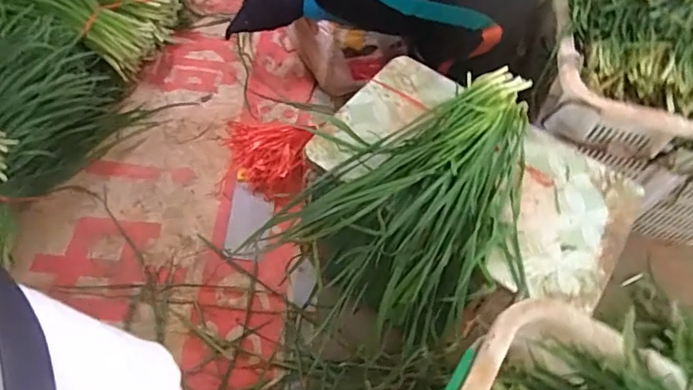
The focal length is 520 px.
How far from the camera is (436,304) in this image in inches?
27.36

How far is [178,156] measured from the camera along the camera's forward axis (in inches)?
44.69

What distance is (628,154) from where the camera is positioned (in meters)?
0.895

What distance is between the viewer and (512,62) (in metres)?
1.181

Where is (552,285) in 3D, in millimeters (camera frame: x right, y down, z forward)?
(283, 124, 711)

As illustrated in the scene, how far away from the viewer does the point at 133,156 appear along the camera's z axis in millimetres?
1150

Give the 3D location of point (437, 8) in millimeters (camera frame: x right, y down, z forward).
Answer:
(166, -340, 942)

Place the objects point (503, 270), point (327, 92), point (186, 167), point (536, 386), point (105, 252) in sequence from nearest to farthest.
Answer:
1. point (536, 386)
2. point (503, 270)
3. point (105, 252)
4. point (186, 167)
5. point (327, 92)

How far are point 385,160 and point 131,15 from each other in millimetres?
828

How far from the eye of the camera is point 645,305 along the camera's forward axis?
40.17 inches

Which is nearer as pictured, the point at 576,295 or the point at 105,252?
the point at 576,295

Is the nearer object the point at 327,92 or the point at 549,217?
the point at 549,217

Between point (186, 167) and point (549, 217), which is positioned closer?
point (549, 217)

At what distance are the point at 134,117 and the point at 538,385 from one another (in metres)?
0.993

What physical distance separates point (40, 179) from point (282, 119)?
0.516 meters

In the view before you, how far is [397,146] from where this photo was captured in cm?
78.8

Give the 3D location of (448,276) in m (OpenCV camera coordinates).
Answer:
(0.138, 0.111, 0.698)

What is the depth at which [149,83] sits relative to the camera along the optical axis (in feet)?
4.058

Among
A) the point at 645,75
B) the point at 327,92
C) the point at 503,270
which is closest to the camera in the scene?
the point at 503,270

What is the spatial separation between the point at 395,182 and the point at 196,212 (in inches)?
19.38

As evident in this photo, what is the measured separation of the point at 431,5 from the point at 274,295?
1.999ft

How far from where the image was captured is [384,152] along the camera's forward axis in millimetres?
785

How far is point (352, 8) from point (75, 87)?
0.602 metres
